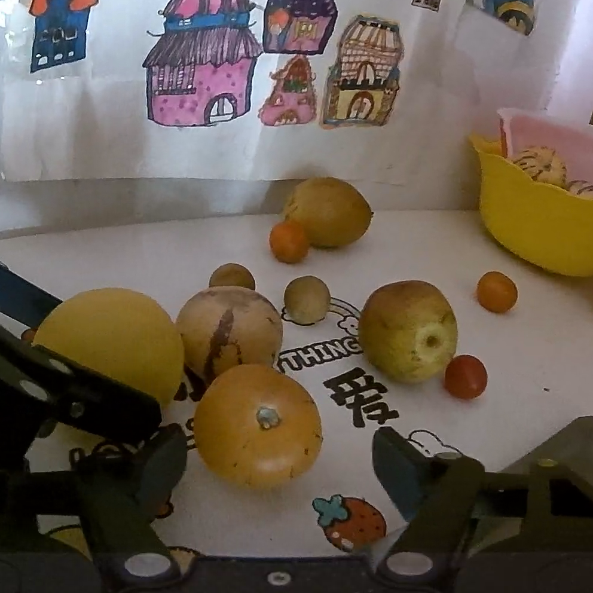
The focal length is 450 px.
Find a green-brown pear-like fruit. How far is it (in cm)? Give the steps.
Position in the image: (407, 331)
Opposite edges: (408, 280), (408, 384)
Span in pixels = 384 - 280 = 104 px
Physical span ≈ 5.1 cm
Distance = focal length · physical span / span in pixels = 450 · 5.1 / 104 = 22.1 cm
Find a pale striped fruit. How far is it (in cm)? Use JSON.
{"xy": [228, 329], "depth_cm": 18.6}
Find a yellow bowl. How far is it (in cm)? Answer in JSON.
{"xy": [556, 226], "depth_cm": 33.3}
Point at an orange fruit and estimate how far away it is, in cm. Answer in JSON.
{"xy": [258, 425], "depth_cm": 15.2}
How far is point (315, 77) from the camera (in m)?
0.297
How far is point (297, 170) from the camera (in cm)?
34.6
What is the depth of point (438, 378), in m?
0.241
